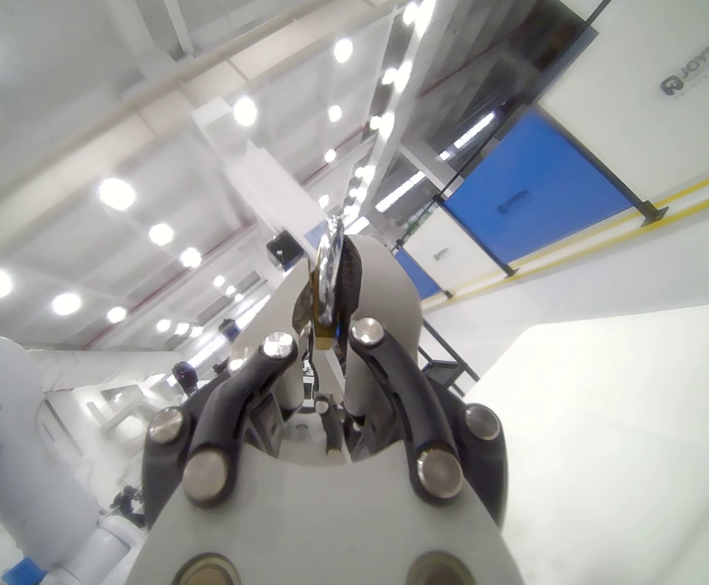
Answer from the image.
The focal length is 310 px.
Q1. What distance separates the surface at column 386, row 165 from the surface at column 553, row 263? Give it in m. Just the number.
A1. 3.25

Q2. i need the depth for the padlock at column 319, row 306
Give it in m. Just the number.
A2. 0.11

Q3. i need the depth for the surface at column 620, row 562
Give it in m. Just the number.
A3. 0.25

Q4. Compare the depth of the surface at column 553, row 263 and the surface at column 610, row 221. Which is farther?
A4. surface at column 553, row 263

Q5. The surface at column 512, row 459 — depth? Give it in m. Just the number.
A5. 0.44

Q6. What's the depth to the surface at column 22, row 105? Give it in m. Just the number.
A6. 1.54

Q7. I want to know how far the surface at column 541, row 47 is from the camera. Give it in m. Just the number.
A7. 3.92

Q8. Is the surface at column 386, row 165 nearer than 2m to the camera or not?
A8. No

